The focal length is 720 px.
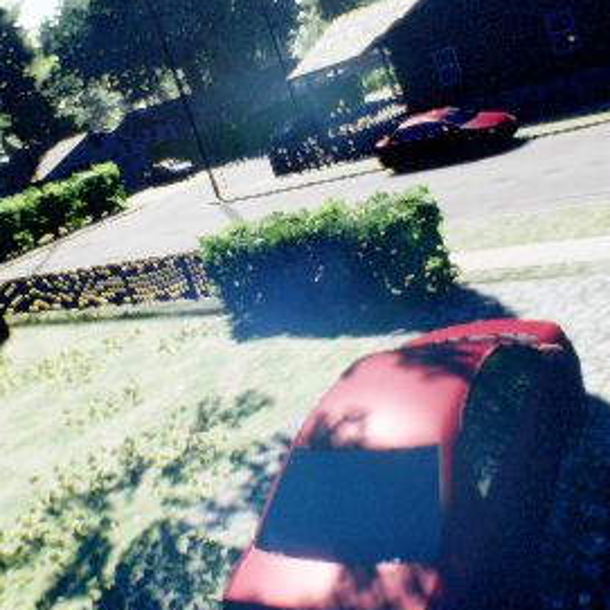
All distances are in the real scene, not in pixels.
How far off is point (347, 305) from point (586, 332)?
199 inches

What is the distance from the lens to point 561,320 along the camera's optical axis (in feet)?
33.4

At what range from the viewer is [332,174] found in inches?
1178

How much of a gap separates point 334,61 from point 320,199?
34.6ft

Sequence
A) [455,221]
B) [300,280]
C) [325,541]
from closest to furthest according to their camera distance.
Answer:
1. [325,541]
2. [300,280]
3. [455,221]

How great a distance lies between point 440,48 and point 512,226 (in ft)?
59.5

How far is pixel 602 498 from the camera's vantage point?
669cm

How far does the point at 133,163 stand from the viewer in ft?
196

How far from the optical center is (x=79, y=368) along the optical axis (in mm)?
15661

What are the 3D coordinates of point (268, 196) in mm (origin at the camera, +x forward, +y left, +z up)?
(30544, 1585, 4818)

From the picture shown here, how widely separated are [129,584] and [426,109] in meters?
27.6

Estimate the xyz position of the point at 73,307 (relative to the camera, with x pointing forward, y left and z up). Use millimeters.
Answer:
(20970, 6754, 82)

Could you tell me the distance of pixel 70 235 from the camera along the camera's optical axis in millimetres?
41019

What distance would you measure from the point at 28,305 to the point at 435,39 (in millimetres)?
19789

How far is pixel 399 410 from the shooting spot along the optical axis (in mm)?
5770

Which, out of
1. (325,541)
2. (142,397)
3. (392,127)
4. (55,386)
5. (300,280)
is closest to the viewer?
(325,541)

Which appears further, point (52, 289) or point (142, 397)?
point (52, 289)

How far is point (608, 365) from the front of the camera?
868 cm

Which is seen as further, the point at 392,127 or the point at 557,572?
the point at 392,127

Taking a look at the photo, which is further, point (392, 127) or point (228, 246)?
point (392, 127)

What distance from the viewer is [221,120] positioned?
7380 centimetres

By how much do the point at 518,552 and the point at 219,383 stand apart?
7.43 m

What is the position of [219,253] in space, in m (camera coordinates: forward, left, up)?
(14.74, 1.78, 1.16)
